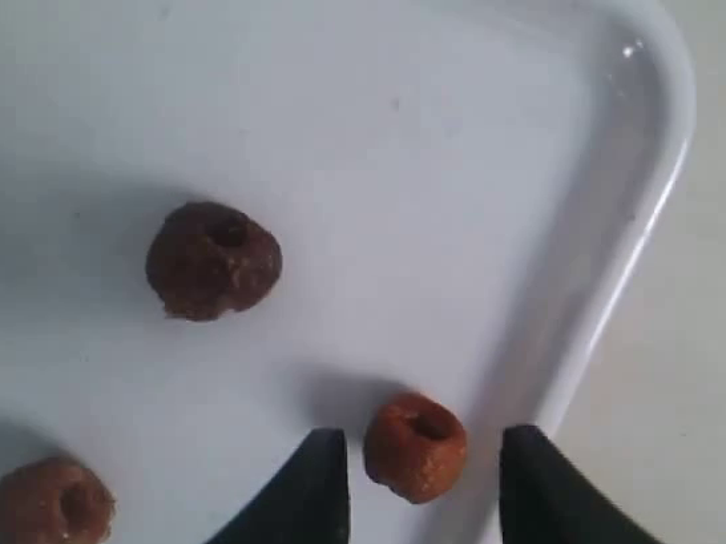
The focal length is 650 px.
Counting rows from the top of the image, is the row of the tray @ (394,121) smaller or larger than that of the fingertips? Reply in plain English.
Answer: The row number is smaller for the tray @ (394,121).
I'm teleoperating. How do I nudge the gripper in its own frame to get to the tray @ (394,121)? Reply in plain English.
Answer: Estimate: 0.7 centimetres to the left, 5.8 centimetres up and 5.6 centimetres forward.
